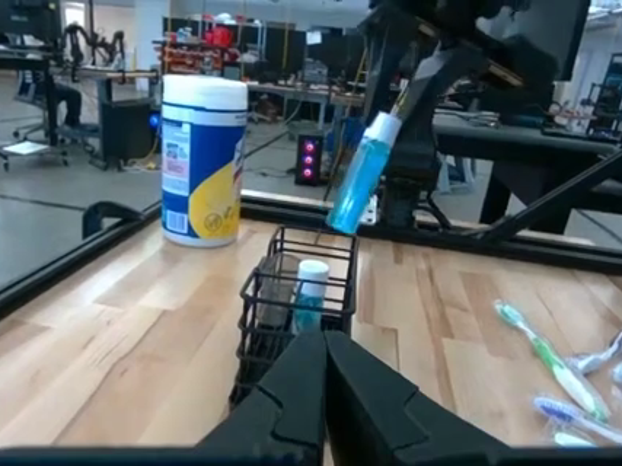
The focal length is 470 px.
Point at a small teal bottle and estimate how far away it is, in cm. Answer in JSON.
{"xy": [373, 150], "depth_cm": 32.1}
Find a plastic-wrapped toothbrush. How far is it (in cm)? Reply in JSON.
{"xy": [571, 380], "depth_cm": 41.9}
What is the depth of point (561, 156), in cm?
101.5
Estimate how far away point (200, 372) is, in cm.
38.9
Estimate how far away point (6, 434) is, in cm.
31.0
